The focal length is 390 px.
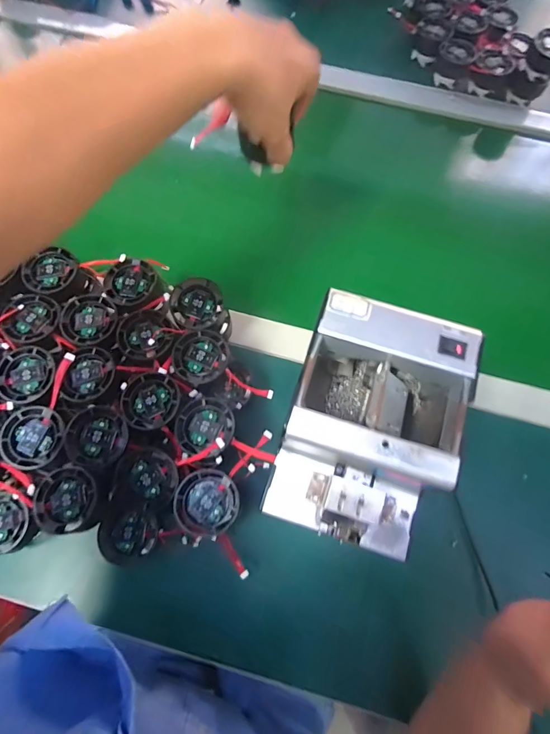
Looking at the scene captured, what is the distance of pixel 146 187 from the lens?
60.3 cm

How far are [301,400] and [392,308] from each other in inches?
3.95

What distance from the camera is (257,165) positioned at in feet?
1.286

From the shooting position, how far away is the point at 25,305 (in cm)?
37.7

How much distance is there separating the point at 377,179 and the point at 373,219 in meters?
0.065

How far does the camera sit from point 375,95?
0.590 metres

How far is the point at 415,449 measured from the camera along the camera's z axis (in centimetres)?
27.5

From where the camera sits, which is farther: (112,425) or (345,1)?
(345,1)

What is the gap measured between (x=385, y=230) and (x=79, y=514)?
63.3cm

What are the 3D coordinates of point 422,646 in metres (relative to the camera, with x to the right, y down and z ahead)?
(0.135, 0.256, 0.361)

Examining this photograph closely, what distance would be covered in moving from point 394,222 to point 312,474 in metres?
0.528

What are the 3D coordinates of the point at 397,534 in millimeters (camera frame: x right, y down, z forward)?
(98, 134, 316)

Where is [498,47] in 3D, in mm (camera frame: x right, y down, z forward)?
(319, -457, 562)

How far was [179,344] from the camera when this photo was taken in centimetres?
36.9

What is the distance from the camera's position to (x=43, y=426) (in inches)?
13.48

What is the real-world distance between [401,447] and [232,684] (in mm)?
356

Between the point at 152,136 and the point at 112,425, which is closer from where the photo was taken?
the point at 152,136

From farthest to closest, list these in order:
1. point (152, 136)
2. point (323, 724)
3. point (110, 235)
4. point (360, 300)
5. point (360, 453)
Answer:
1. point (110, 235)
2. point (323, 724)
3. point (360, 300)
4. point (360, 453)
5. point (152, 136)

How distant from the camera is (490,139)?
25.57 inches

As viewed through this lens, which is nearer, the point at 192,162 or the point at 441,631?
the point at 441,631

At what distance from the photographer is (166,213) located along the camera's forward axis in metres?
0.641

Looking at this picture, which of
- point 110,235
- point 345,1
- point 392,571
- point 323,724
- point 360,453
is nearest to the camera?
point 360,453

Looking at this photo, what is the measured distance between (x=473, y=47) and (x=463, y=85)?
4.5 cm
